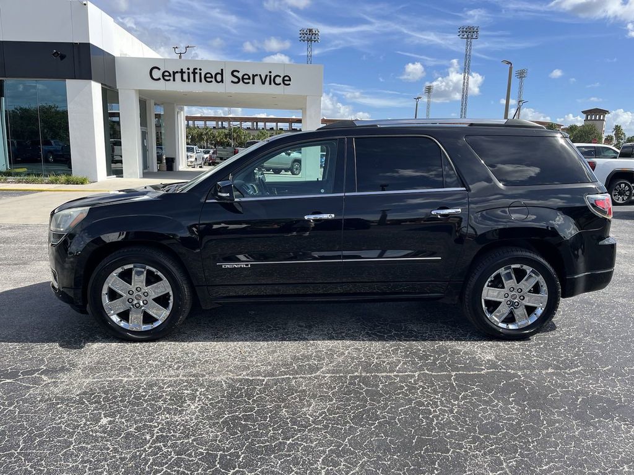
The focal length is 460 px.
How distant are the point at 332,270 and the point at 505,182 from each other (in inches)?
67.2

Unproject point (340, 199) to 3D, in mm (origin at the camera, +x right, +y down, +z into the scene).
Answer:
(196, -321, 3842)

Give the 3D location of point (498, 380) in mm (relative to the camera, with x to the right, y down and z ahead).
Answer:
(1332, 1054, 3350)

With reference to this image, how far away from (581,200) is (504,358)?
154 centimetres

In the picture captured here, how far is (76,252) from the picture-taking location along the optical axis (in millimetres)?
3766

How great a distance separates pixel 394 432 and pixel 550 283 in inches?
84.5

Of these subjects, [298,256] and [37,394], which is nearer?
[37,394]

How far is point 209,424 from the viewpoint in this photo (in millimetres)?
2783

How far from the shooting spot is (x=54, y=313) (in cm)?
455

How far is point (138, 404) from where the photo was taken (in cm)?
298

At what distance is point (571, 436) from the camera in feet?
8.90

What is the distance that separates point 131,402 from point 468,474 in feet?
6.95

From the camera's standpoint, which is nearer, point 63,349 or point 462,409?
point 462,409

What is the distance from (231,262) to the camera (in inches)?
150

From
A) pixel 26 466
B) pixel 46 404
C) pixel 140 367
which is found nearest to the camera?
pixel 26 466

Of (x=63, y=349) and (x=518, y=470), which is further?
(x=63, y=349)

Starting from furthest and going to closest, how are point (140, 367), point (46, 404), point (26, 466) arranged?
point (140, 367)
point (46, 404)
point (26, 466)

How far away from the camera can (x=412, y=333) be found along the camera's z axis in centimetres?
419

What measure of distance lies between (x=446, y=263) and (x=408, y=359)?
0.90 metres

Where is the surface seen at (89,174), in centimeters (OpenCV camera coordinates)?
(-970, -268, 1942)

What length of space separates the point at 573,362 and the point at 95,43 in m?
20.6

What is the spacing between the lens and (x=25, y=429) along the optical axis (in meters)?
2.70

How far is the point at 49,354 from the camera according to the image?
3.68 m
